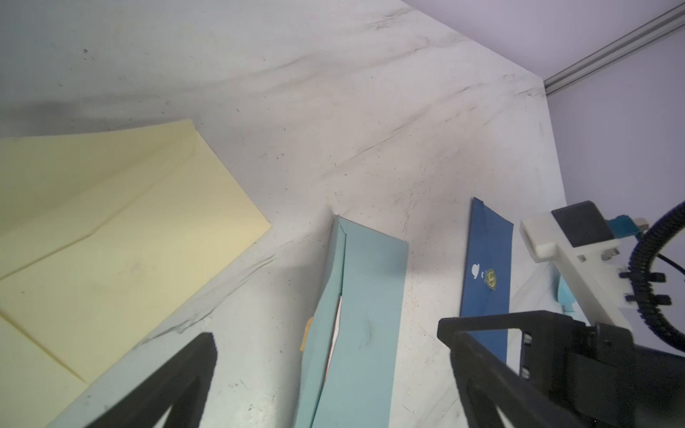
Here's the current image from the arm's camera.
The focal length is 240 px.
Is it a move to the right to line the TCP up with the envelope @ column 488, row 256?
Yep

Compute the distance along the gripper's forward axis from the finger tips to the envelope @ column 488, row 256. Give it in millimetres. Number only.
248

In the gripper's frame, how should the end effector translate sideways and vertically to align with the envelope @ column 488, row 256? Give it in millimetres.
right by 242, down by 145

